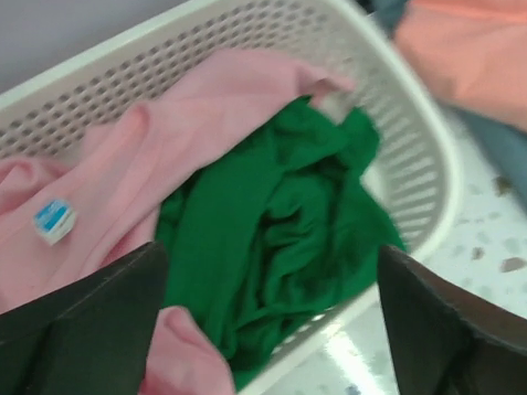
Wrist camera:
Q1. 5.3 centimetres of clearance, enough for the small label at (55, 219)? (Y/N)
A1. Y

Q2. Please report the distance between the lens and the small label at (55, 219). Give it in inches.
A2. roughly 10.9 inches

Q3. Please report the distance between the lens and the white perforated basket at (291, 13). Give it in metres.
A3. roughly 0.342 metres

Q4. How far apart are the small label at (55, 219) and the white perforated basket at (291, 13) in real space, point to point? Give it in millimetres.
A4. roughly 229 millimetres

